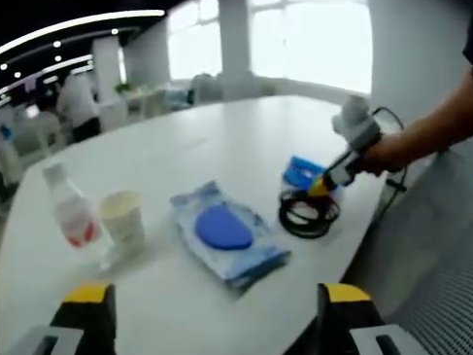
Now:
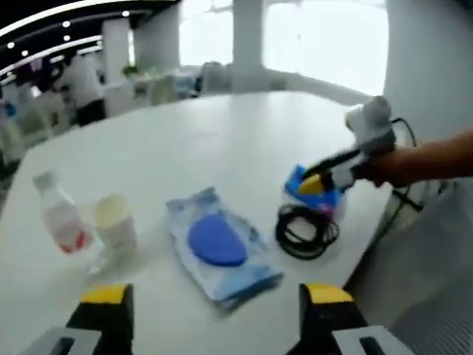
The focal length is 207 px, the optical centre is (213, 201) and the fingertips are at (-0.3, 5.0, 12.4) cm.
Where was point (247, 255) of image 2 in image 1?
[253, 238]
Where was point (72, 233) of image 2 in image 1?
[81, 225]
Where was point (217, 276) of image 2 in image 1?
[226, 259]
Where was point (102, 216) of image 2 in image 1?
[110, 210]
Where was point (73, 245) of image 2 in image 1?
[81, 237]
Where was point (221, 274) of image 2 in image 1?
[231, 257]
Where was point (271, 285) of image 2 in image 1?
[280, 263]
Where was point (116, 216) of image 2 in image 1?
[124, 208]
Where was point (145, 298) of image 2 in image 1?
[154, 287]
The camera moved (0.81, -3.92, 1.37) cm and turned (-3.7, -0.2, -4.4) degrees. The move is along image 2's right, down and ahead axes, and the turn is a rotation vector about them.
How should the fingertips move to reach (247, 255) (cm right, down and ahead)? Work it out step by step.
Same point in image 1: (253, 238)
Lens distortion: small
Without the rotation = (253, 238) rotated by (3.7, 0.2, 4.4) degrees = (251, 227)
Disparity in y = 227 - 255 = -28 px
Pixels from centre = 227 - 201 = 26 px
Depth = (focal length * move down - pixels from centre * move ahead) / disparity = (207 * (-3.92) - 26 * 1.37) / (-28) = (-811.44 - 35.62) / (-28) = -847.06 / (-28) = 30.3 cm
Right of the camera ~ 5.1 cm
Down from the camera ~ 8.1 cm
Offset = (right, down, depth) - fingertips = (5.1, 8.1, 30.3) - (-0.3, 5.0, 12.4) = (5.4, 3.1, 17.9) cm
Would the fingertips close on that exact spot? no
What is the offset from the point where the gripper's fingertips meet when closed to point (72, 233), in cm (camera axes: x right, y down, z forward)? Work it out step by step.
Same point in image 1: (81, 225)
Lens distortion: too large to triangulate
Depth ~ 21.4 cm
Right of the camera ~ -17.8 cm
Down from the camera ~ 4.1 cm
Offset = (right, down, depth) - fingertips = (-17.8, 4.1, 21.4) - (-0.3, 5.0, 12.4) = (-17.5, -0.9, 9.0) cm
Would the fingertips close on that exact spot? no
